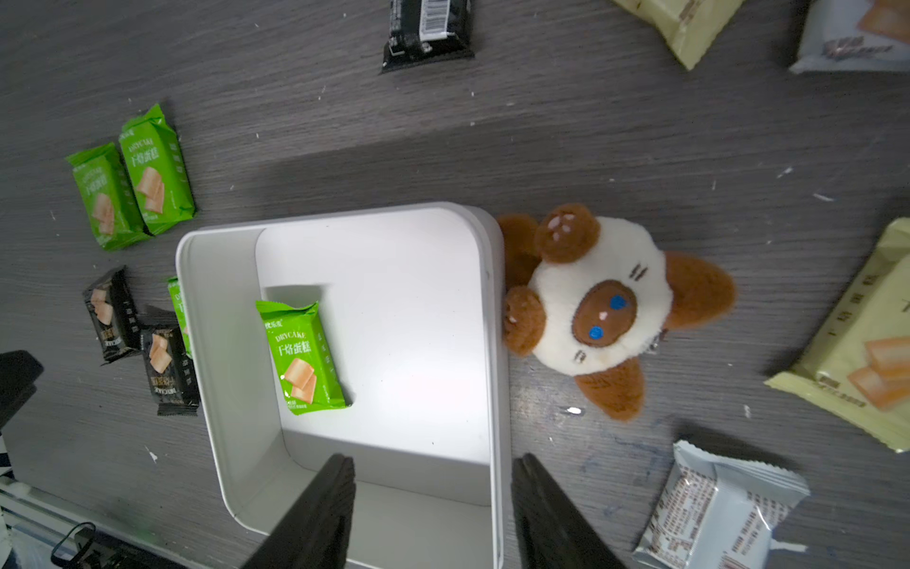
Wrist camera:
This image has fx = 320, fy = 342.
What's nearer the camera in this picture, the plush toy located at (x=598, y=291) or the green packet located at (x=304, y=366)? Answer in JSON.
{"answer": "plush toy"}
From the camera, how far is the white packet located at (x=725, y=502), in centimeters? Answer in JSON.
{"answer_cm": 16}
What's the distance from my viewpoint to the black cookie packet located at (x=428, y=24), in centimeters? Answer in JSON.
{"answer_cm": 16}
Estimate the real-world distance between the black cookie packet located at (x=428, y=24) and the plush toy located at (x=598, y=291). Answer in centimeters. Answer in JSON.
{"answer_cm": 15}
